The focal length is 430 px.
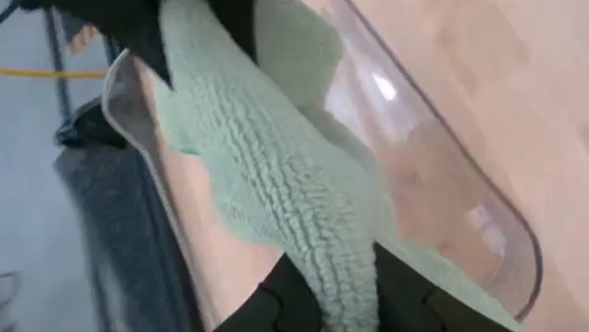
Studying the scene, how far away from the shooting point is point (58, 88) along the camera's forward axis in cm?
196.6

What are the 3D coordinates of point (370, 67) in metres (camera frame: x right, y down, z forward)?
(0.056, -0.072, 0.315)

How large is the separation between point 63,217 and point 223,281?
1.719 meters

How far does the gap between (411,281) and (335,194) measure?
0.083 feet

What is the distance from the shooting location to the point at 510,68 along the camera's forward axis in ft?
0.881

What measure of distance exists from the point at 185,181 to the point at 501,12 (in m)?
0.280

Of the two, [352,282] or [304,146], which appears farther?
[304,146]

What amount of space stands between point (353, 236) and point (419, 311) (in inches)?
0.93

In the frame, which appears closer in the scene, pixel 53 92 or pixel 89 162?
pixel 89 162

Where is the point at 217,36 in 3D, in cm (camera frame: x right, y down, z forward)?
(-2.3, -3.9, 13.0)

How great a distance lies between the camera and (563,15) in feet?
0.853

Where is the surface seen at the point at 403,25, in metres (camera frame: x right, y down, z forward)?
(0.079, -0.101, 0.309)

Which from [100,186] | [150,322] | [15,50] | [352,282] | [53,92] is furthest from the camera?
[15,50]

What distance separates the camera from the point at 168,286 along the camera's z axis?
13.82 inches

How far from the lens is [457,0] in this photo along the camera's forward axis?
29.3 centimetres

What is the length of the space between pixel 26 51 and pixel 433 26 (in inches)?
95.43

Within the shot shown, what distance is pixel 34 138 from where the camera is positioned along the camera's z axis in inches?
78.28

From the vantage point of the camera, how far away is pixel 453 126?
279 mm

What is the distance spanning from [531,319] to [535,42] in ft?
0.549

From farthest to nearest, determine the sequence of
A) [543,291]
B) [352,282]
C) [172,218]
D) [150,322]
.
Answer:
1. [150,322]
2. [172,218]
3. [543,291]
4. [352,282]

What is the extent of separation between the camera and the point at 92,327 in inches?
63.17

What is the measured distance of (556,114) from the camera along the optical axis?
0.252 m

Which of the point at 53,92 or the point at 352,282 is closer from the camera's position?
the point at 352,282
